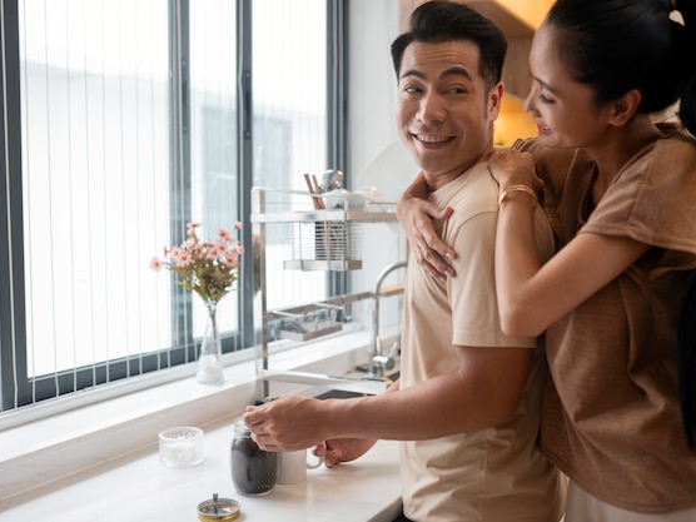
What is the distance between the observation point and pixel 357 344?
254 cm

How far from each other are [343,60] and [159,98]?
3.55 ft

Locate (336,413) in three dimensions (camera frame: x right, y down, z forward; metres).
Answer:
(-0.02, 0.24, 1.07)

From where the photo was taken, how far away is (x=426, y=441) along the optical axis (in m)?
1.10

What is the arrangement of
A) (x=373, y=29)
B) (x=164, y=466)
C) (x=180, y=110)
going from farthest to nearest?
1. (x=373, y=29)
2. (x=180, y=110)
3. (x=164, y=466)

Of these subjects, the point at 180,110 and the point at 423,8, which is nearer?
the point at 423,8

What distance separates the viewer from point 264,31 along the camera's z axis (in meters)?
2.44

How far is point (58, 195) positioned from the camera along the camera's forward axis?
171cm

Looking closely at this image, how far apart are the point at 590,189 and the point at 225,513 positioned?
0.82 m

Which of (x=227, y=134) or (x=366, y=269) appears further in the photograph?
(x=366, y=269)

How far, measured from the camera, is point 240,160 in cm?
235

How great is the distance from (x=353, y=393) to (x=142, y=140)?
979mm

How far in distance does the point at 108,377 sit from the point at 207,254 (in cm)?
43

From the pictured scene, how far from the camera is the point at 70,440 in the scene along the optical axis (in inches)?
57.7

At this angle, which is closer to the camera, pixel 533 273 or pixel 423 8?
pixel 533 273

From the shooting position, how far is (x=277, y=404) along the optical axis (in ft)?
3.67

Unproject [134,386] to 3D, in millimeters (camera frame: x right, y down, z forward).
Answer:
(-583, 342, 1870)

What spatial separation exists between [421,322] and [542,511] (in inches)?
13.8

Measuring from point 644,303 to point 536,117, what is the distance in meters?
0.32

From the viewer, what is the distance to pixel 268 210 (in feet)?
8.23

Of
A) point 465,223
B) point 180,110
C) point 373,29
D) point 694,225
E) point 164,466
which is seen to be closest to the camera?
point 694,225

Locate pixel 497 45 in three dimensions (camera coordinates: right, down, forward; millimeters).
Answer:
(251, -361, 1149)

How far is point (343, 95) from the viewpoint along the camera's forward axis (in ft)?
9.46
